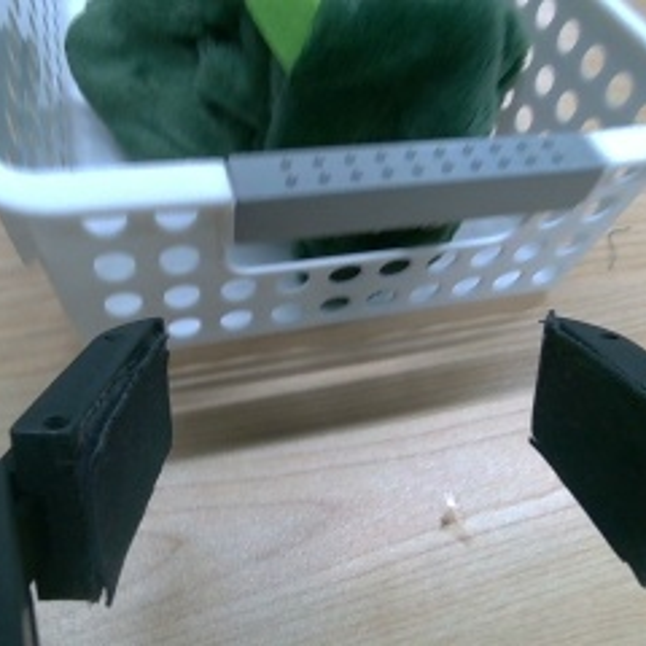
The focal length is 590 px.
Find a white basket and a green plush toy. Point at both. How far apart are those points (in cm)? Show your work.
White basket: pixel (157, 238), depth ≈ 12.1 cm
Green plush toy: pixel (211, 76), depth ≈ 16.0 cm
Gap across the image ≈ 5.0 cm
Depth gap = 16.0 - 12.1 = 3.9 cm
Distance = sqrt(gap across the image^2 + depth gap^2) = sqrt(5.0^2 + 3.9^2) = 6.3 cm
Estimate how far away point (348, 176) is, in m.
0.111
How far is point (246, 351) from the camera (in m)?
0.176
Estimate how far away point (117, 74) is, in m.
0.190
